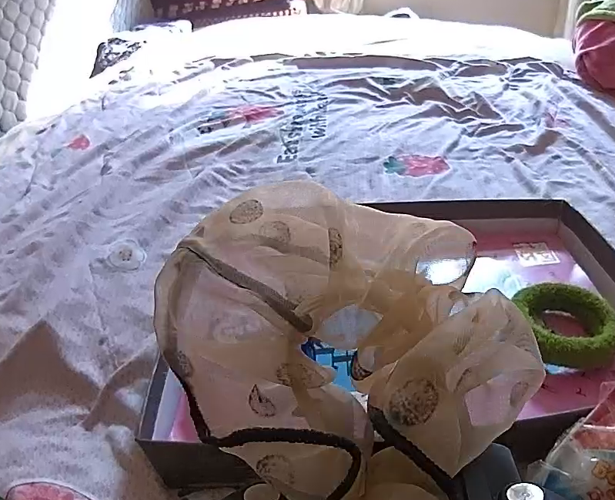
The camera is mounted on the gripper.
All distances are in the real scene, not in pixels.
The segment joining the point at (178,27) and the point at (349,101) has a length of 104.0 cm.
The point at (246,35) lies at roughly 125.9 cm from the camera.
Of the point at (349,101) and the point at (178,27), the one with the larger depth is the point at (178,27).
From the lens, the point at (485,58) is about 90.6 cm away.
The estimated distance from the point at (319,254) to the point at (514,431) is 15.3 cm.
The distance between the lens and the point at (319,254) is 9.5 cm.
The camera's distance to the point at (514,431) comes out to 18.9 cm.
